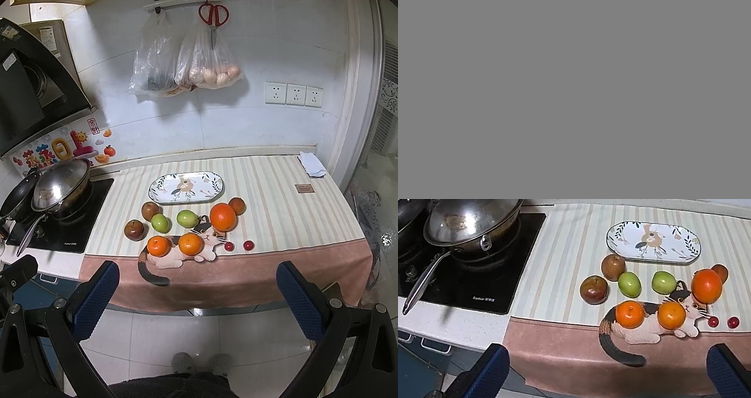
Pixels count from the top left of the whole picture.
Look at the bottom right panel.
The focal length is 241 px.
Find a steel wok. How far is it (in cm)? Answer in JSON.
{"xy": [475, 215], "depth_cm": 53.3}
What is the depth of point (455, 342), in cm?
50.9
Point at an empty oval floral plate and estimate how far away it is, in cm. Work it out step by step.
Pixel: (652, 242)
Opposite edges: (605, 238), (701, 247)
Span in the image = sqrt((701 - 605)^2 + (247 - 238)^2) = 96 px
Physical span: about 28.7 cm
Distance = focal length * physical span / span in the image = 241 * 28.7 / 96 = 72.0 cm
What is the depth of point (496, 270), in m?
0.644
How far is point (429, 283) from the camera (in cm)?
60.5
